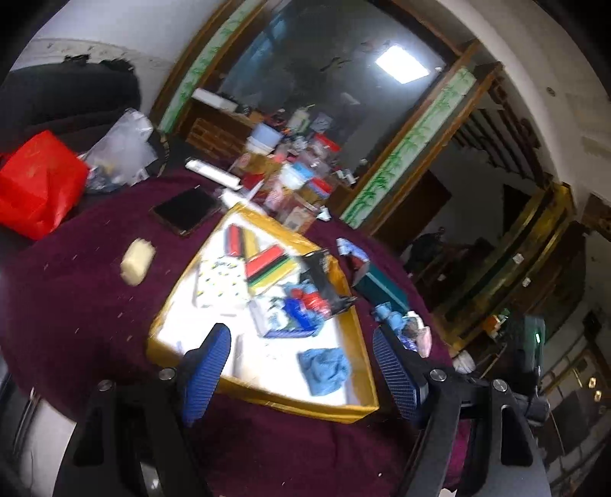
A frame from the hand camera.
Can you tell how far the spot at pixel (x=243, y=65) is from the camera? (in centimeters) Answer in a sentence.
That's 113.1 centimeters.
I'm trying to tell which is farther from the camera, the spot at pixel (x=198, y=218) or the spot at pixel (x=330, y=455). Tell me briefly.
The spot at pixel (x=198, y=218).
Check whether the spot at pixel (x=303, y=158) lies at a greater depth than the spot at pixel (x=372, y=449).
yes
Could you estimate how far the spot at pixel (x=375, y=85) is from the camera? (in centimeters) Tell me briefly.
About 115.2 centimeters.
